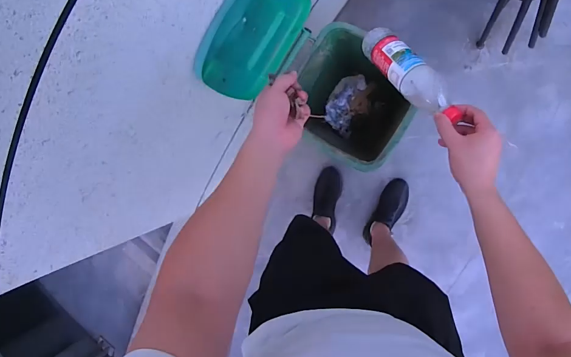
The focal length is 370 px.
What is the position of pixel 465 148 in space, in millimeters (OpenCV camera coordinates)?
(242, -39, 461)

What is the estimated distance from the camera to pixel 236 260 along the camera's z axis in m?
0.42

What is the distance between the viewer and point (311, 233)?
3.114 feet

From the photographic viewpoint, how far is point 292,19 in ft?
3.03

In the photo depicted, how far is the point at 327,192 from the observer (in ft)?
4.72

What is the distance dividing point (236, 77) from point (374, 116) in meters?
0.56

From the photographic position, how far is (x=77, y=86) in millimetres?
470

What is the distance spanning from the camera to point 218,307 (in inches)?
14.41

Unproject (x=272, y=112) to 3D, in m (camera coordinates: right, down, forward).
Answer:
(-0.020, -0.092, 0.525)

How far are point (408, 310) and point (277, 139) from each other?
400 millimetres

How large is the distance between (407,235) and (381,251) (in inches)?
10.72

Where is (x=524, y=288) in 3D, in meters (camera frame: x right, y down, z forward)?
(0.273, 0.138, 0.361)

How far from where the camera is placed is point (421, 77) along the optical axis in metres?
0.56

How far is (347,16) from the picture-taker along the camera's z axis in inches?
56.28

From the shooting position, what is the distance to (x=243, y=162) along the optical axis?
50.1 centimetres
